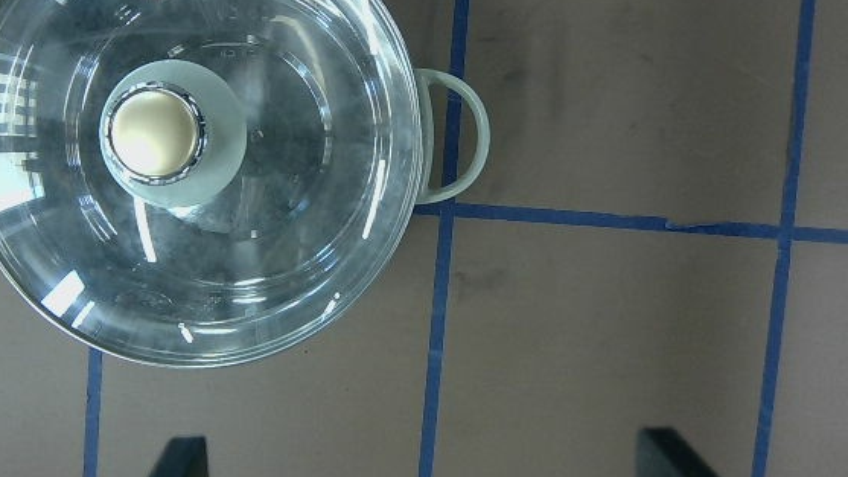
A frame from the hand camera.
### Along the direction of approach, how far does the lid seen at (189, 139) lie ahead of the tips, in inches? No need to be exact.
6 in

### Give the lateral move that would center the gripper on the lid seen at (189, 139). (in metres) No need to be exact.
0.09 m to the left

